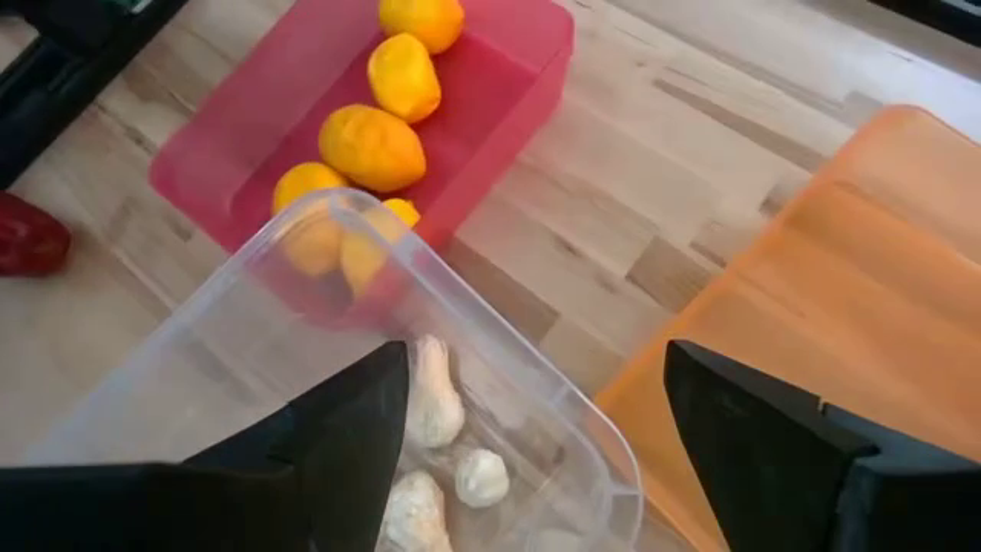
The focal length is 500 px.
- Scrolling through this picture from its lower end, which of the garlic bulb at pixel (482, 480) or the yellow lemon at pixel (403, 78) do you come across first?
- The garlic bulb.
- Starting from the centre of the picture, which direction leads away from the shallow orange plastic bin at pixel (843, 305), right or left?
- Left.
